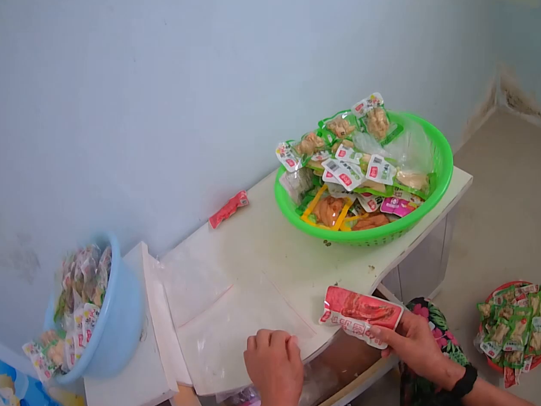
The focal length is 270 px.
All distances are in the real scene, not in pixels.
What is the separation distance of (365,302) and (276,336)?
0.15 meters

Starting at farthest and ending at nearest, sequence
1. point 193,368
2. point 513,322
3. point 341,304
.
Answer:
point 513,322 > point 193,368 > point 341,304

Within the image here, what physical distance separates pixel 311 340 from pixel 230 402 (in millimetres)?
249

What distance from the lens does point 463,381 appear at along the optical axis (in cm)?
23.8

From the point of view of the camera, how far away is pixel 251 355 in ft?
1.24

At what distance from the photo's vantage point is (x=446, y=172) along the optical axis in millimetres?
372

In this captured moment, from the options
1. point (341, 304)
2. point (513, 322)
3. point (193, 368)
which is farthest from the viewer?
point (513, 322)

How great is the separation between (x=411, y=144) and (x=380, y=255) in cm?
23.0

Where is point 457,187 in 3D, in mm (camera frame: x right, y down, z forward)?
(389, -33, 456)

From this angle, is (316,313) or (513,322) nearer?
(316,313)

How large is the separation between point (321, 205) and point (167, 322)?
1.453 feet

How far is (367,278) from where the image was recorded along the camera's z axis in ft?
1.44

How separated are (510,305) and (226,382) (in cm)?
93.7

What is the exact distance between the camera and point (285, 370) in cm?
33.3

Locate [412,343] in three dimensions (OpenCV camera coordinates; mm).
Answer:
(196, 204, 300)

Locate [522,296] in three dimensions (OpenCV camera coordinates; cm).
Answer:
(88.2, 34.1, 57.5)

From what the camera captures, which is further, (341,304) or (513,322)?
(513,322)

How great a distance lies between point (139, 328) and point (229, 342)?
19.1 cm

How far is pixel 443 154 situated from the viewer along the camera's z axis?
1.310 ft

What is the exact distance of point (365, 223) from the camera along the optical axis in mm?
428

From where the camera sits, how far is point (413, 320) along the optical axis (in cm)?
31.9

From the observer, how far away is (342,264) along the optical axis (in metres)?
0.49
